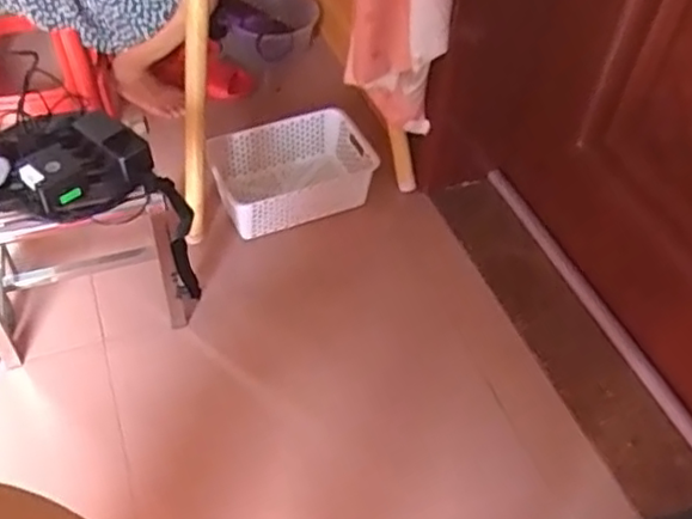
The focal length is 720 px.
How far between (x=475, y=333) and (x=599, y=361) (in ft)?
0.711

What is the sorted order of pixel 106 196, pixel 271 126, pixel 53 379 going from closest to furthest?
pixel 106 196, pixel 53 379, pixel 271 126

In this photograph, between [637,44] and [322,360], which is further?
[322,360]

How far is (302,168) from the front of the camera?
158.3 centimetres

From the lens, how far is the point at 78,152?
1087mm

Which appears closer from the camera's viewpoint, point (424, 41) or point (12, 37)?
point (424, 41)

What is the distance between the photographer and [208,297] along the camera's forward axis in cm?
135.8

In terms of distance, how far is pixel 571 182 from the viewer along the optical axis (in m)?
1.338

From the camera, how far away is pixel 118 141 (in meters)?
1.086

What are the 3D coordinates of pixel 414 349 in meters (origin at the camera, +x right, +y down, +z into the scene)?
(0.119, 0.159, 1.284)

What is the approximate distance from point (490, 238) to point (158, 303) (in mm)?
665

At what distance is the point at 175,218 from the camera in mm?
1109

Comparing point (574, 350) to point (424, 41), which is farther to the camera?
point (574, 350)

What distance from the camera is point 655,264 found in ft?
4.050

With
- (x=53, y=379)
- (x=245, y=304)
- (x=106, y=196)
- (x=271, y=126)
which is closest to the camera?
(x=106, y=196)

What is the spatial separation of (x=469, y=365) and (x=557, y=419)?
0.163 metres

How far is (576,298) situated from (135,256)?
808 mm

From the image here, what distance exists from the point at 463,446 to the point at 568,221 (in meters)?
0.457

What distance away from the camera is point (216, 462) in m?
1.261

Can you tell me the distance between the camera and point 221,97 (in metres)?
1.687

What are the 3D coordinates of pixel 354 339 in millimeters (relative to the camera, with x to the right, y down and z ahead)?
(14, 144, 1311)

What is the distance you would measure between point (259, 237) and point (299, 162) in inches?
9.11

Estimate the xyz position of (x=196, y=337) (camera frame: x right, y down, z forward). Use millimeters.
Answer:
(-268, 141, 1284)
